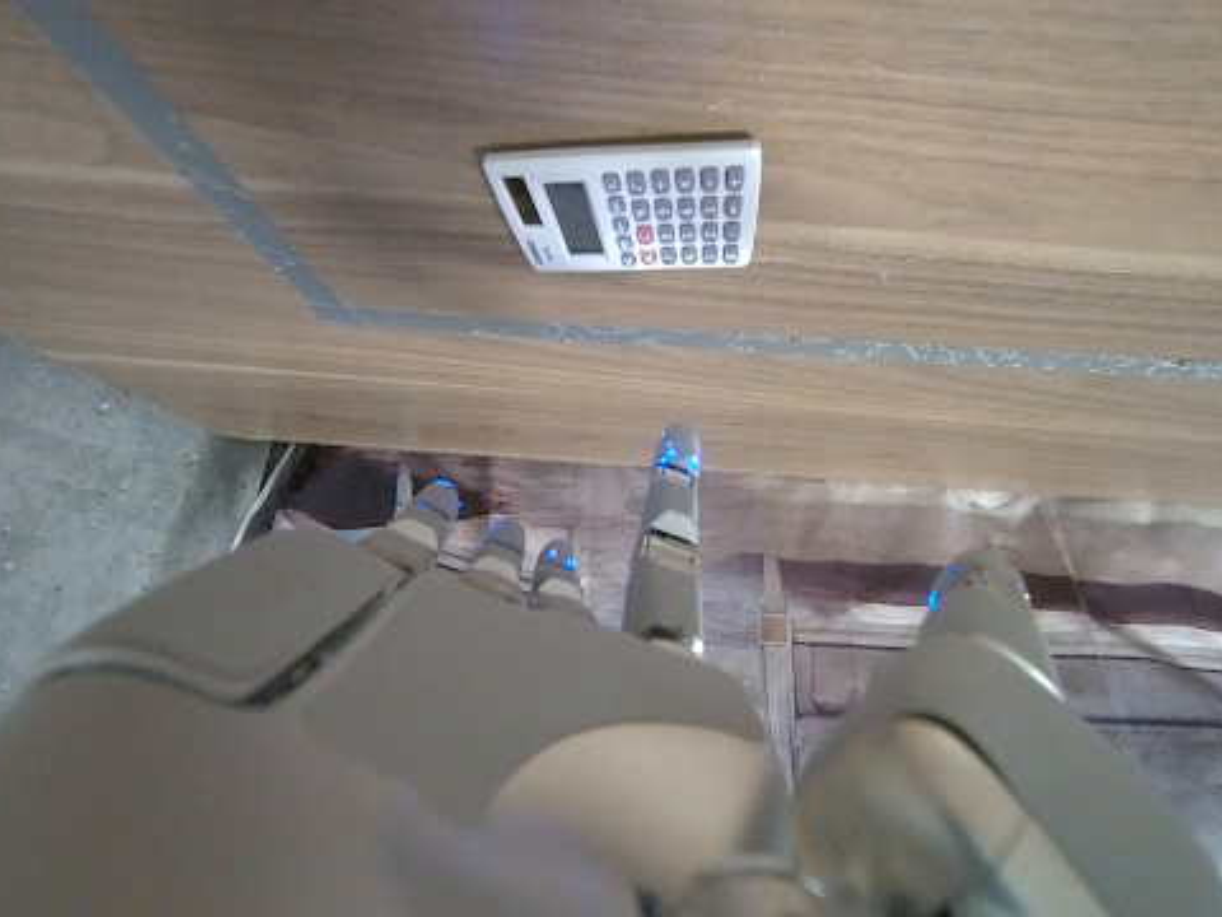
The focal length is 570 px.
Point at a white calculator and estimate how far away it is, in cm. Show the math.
Pixel: (612, 207)
Edges: (505, 214), (756, 201)
Apparent span = √((756 − 505)² + (214 − 201)²) = 251 px
Physical span ≈ 8.4 cm
Distance = focal length × physical span / apparent span = 570 × 8.4 / 251 = 19.1 cm
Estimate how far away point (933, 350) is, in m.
0.282
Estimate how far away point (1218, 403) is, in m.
0.324
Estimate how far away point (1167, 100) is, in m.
0.147
